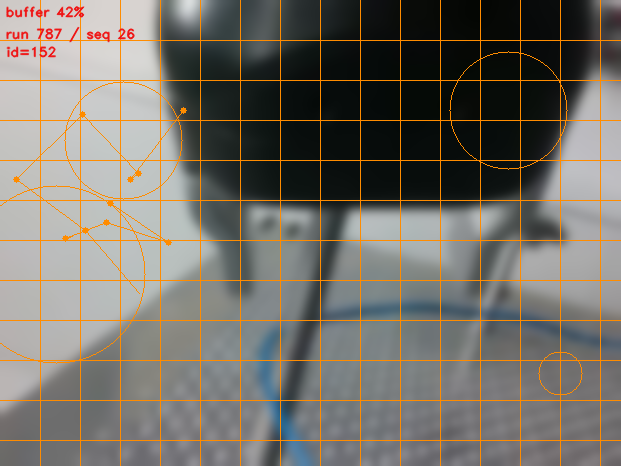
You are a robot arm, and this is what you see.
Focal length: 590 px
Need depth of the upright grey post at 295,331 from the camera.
0.7 feet.

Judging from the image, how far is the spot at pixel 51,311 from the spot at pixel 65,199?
0.9 feet.

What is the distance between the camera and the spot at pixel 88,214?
4.2 feet.

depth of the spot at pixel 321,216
0.6 feet.

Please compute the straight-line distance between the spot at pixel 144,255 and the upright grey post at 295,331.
3.7 feet.

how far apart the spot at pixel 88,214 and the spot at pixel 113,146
0.5 feet.

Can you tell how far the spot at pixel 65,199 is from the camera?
4.2 feet.

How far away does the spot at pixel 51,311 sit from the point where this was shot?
4.5 feet.

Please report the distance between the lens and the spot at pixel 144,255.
4.2 feet.

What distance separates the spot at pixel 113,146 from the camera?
4.0 feet.

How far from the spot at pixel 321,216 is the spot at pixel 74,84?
3.8 feet.

